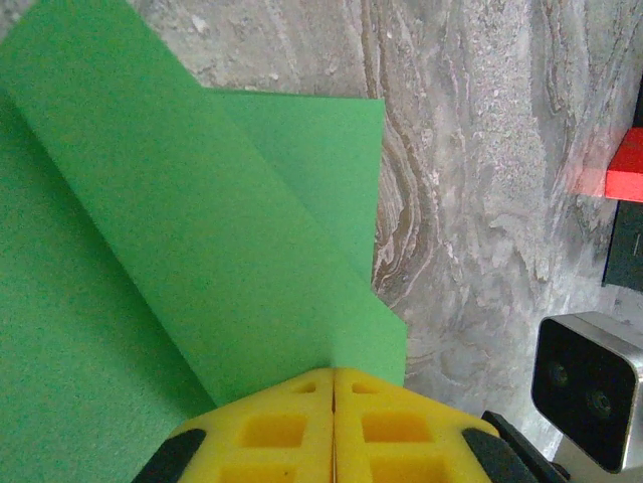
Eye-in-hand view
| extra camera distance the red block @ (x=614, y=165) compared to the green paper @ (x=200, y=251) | 248 mm |
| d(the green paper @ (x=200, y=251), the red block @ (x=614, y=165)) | 358 mm |
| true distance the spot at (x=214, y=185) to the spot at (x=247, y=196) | 6 mm |
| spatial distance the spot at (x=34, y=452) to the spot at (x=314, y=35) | 94 mm |
